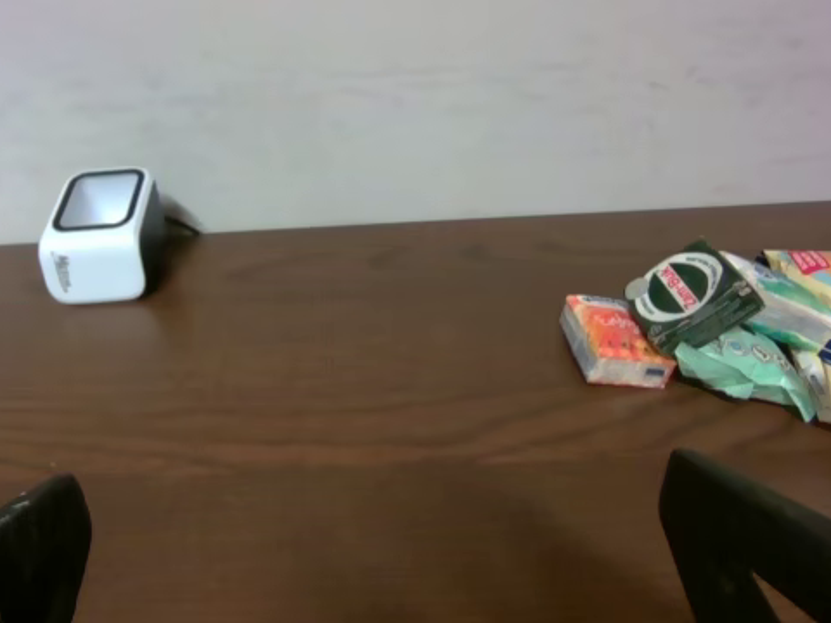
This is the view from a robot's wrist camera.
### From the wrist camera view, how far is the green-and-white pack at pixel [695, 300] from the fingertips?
32.4 centimeters

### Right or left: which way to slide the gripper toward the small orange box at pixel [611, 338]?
right

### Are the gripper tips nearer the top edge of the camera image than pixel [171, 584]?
yes

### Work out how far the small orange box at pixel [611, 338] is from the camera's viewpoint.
36.3 centimeters

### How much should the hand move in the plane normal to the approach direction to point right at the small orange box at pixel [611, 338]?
right 16.1 centimeters, down 9.7 centimeters

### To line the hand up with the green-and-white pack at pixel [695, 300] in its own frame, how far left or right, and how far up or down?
right 20.3 centimeters, down 6.6 centimeters

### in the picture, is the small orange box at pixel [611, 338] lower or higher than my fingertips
higher

